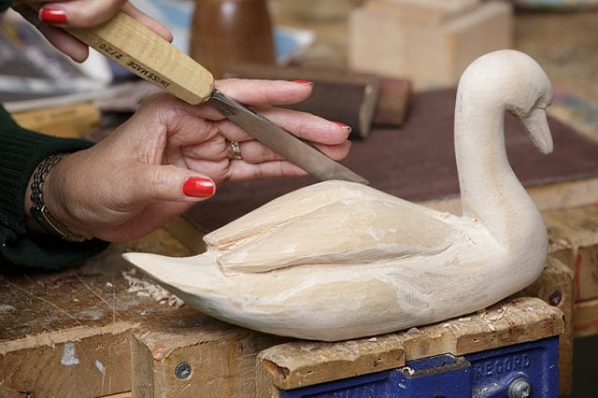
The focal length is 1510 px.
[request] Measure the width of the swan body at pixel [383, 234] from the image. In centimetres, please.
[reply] Probably around 8.6 centimetres.
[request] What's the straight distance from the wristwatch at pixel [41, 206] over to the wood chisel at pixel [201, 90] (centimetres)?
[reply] Approximately 15.1 centimetres.
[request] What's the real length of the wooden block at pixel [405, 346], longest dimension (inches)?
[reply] It comes to about 6.9 inches.
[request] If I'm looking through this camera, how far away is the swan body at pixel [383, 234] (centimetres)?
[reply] Roughly 84.5 centimetres.
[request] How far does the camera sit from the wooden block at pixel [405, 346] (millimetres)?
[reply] 851 millimetres.
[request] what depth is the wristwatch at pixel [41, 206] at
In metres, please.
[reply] The depth is 0.964 metres.
